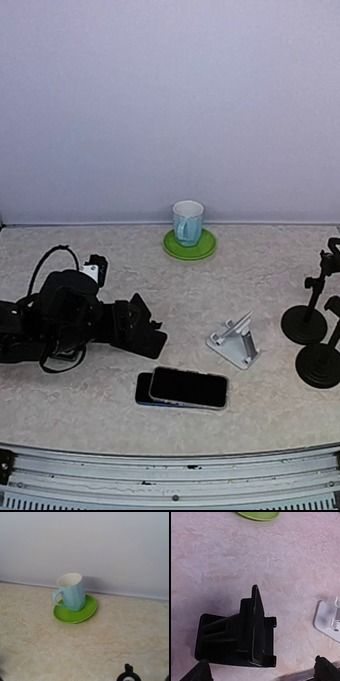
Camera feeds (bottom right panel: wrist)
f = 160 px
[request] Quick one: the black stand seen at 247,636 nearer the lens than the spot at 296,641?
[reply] Yes.
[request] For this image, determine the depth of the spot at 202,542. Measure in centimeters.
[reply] 28.9 cm.
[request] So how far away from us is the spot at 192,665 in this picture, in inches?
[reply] 7.6 in.
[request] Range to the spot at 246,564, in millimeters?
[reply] 298 mm.
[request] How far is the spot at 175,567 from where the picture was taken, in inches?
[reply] 9.8 in.
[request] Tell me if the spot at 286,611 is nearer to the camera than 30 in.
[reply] Yes.
